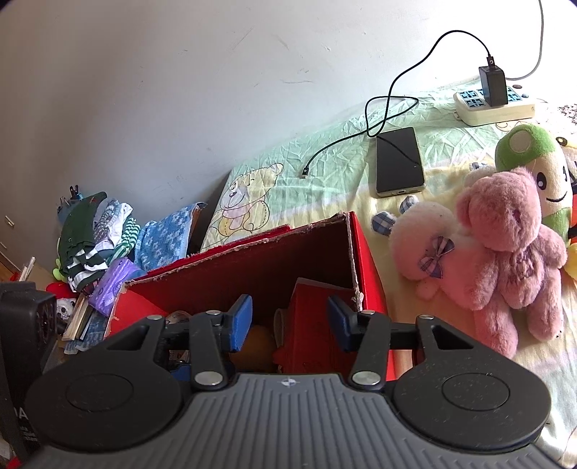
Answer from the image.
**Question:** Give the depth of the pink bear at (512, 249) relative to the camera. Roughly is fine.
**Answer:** Approximately 14 centimetres.

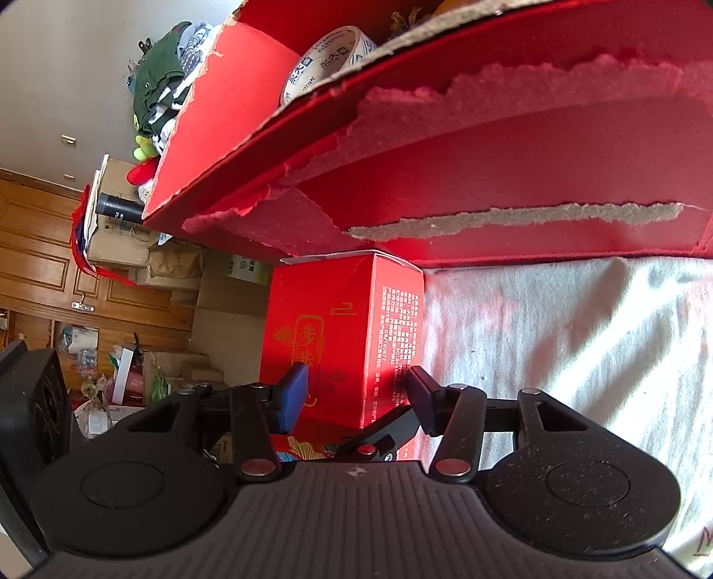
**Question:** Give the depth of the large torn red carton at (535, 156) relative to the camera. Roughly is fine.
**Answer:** Approximately 7 centimetres.

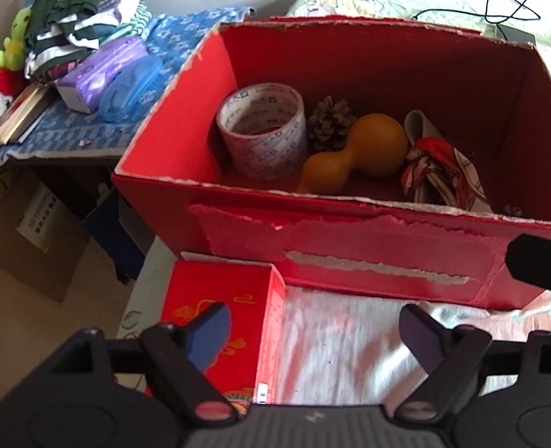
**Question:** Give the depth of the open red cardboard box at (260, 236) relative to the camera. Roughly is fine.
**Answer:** Approximately 21 centimetres.

